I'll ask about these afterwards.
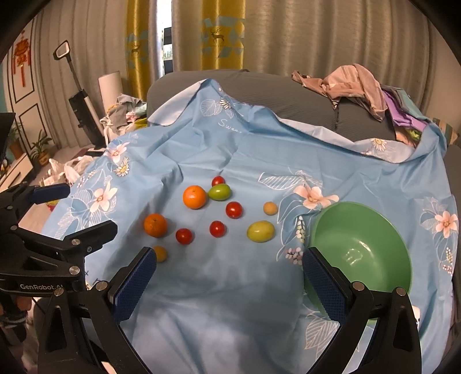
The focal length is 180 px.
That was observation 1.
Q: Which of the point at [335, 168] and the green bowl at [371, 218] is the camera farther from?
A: Farther: the point at [335, 168]
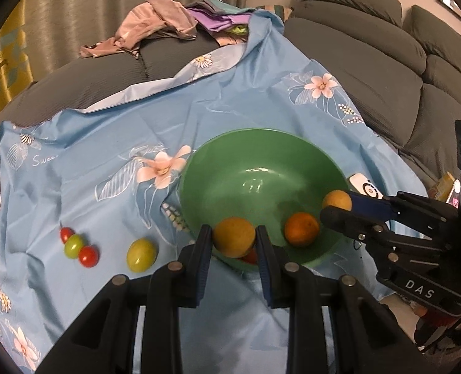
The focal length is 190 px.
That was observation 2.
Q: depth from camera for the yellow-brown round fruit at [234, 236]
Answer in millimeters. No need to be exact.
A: I'd estimate 106 mm.
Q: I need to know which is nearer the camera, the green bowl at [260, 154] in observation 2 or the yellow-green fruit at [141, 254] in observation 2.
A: The yellow-green fruit.
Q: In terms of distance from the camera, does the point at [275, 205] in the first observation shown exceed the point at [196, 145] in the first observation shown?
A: No
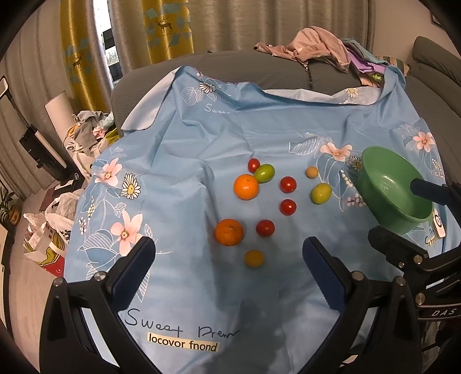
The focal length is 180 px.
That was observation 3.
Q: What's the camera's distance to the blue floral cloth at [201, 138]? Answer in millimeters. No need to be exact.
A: Its depth is about 450 mm.
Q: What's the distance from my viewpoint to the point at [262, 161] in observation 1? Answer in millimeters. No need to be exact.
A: 452 mm or so.
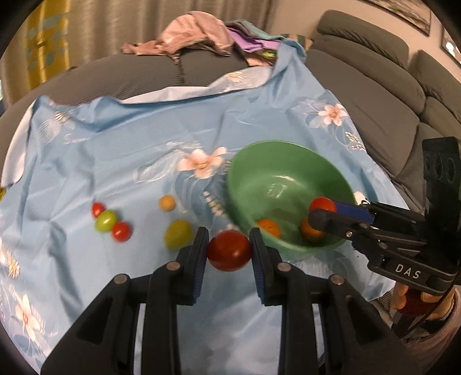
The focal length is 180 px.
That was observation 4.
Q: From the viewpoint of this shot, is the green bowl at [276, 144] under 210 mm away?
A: No
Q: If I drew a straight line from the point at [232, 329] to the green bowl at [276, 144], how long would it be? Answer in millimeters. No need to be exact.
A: Estimated: 289 mm.
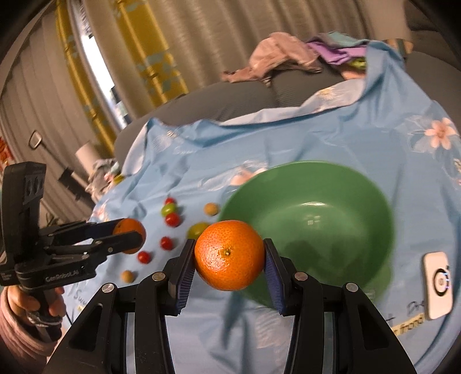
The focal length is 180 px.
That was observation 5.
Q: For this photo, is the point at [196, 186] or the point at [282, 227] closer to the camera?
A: The point at [282, 227] is closer.
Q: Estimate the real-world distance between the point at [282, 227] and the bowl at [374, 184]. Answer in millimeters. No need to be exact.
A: Close to 147 mm.
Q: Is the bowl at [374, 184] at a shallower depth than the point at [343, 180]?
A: Yes
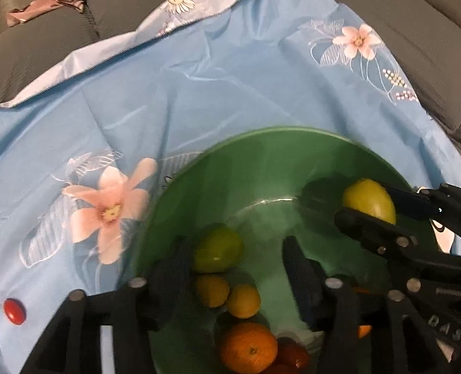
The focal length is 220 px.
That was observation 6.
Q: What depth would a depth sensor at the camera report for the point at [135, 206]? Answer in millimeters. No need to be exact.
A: Close to 163 mm.
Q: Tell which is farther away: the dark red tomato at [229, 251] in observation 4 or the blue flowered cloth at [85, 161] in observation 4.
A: The farther one is the blue flowered cloth.
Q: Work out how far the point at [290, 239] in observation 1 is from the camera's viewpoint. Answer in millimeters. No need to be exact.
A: The depth is 277 mm.
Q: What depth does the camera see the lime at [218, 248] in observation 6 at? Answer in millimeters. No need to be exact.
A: It's about 154 mm away.
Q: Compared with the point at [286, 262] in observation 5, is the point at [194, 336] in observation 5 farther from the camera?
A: Yes
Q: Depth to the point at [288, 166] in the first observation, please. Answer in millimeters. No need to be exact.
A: Maybe 442 mm.
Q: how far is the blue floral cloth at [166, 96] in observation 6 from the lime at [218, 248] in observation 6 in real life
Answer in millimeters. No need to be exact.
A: I'd say 199 mm.
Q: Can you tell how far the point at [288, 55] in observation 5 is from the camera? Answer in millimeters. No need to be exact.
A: Depth: 418 mm.
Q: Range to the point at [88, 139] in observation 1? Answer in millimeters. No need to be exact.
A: 1260 mm or so.
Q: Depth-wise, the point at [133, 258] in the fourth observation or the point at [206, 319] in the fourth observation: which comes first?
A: I'd say the point at [206, 319] in the fourth observation.
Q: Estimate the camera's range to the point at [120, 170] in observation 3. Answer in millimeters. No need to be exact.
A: About 358 mm.
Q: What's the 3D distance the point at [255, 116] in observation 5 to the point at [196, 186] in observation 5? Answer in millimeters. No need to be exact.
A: About 331 mm, straight-line.
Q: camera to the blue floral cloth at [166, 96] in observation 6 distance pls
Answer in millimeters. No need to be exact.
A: 249 mm, roughly.
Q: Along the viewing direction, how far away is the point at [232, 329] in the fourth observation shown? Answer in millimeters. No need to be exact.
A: Looks like 148 mm.
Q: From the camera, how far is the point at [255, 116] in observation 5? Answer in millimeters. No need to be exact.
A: Somewhere near 543 mm.
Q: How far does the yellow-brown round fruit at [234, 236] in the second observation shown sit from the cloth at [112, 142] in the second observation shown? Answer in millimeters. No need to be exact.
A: Roughly 393 mm.
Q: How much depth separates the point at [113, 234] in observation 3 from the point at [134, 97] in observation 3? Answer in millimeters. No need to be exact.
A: 222 mm more distance.
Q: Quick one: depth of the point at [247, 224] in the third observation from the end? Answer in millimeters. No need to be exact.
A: About 200 mm.
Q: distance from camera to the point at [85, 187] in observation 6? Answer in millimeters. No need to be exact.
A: I'd say 179 mm.
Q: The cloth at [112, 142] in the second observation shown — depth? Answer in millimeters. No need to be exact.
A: 359 mm from the camera.
